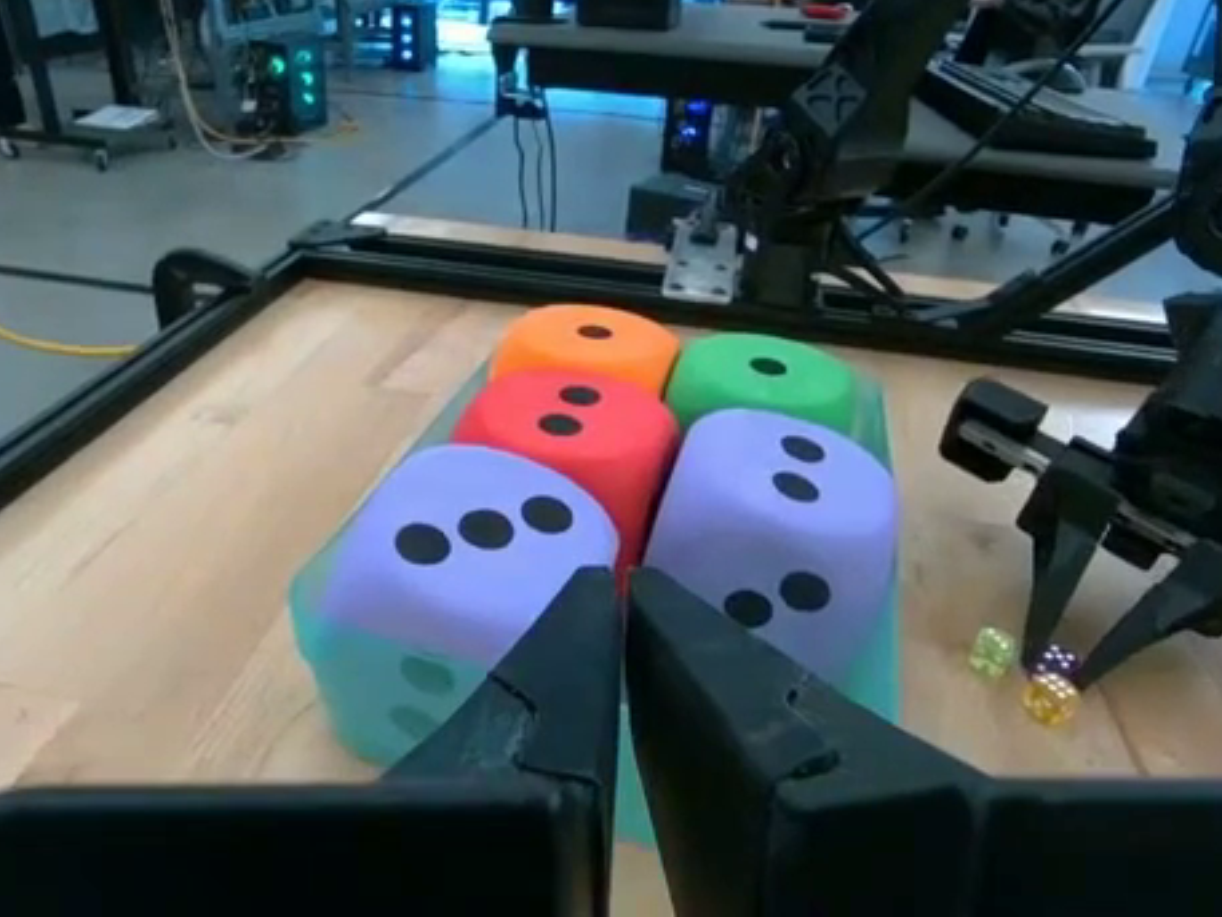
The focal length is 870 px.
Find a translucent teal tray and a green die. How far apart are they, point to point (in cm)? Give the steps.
Translucent teal tray: at (397, 688), depth: about 26.7 cm
Green die: at (739, 370), depth: about 38.7 cm
Gap across the image: about 17.2 cm
Depth gap = 38.7 - 26.7 = 12.0 cm
Distance = sqrt(gap across the image^2 + depth gap^2) = sqrt(17.2^2 + 12.0^2) = 21.0 cm
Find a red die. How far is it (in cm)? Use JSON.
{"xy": [573, 421], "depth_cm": 33.7}
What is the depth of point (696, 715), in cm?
7.5
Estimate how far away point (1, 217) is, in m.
3.349
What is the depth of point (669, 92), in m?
1.002
